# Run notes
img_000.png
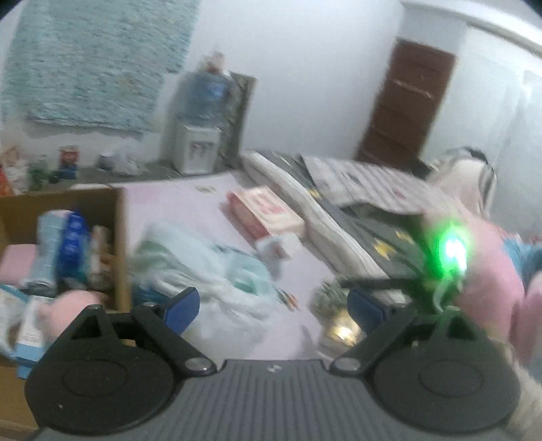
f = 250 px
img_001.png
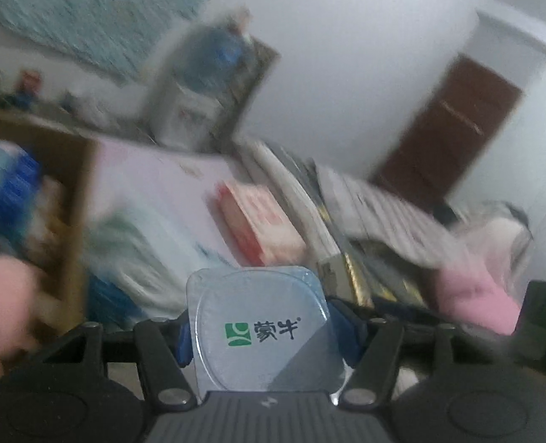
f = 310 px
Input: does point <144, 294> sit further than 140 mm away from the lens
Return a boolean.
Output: True
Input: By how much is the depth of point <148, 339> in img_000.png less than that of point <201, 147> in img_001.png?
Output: 1846 mm.
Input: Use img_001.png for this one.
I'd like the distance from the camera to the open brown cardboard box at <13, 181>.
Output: 251 mm.
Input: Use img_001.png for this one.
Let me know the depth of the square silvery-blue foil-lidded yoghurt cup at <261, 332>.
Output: 114 mm.
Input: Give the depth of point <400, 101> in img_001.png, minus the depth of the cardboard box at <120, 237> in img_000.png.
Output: 2240 mm.
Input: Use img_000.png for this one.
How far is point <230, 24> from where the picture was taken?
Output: 1354 mm.
